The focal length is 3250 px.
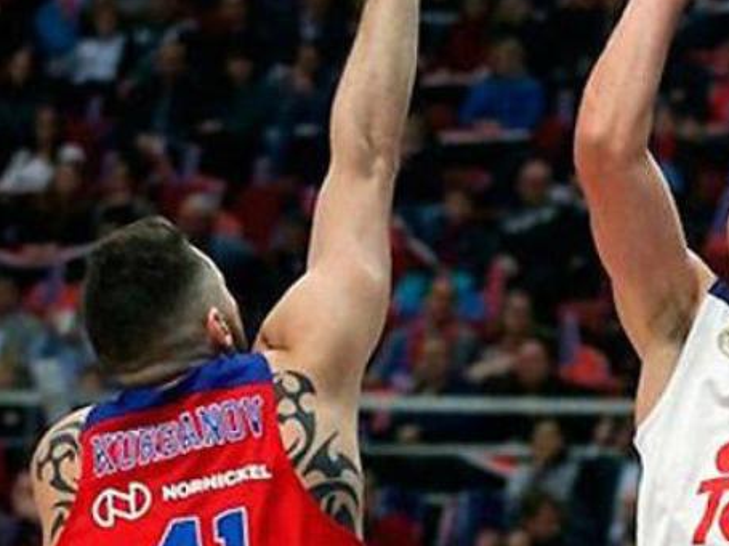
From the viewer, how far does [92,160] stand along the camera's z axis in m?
21.4

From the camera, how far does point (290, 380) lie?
615 cm

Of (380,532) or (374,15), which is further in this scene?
(380,532)

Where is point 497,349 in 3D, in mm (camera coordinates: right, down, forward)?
(732, 424, 17905)

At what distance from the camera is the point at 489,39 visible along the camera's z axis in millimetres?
21096

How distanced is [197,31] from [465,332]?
4572mm

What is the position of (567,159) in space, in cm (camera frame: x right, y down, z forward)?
(124, -69, 1980)

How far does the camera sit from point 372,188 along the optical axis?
639 cm

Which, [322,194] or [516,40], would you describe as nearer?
[322,194]

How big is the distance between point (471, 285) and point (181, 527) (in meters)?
13.0

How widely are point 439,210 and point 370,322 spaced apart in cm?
1351

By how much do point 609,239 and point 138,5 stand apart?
16336 mm

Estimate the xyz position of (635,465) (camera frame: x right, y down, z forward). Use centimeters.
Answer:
(136, 97, 1638)

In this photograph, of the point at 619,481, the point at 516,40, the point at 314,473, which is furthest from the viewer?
the point at 516,40

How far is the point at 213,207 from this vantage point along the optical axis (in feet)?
65.0

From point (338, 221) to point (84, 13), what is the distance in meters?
16.8

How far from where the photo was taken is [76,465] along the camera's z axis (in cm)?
626

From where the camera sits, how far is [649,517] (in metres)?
6.54

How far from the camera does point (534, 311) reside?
61.0ft

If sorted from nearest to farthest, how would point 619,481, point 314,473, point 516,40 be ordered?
point 314,473, point 619,481, point 516,40

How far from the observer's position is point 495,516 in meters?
17.1

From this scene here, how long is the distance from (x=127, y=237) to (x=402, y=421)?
1193cm

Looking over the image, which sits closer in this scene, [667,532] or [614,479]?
[667,532]
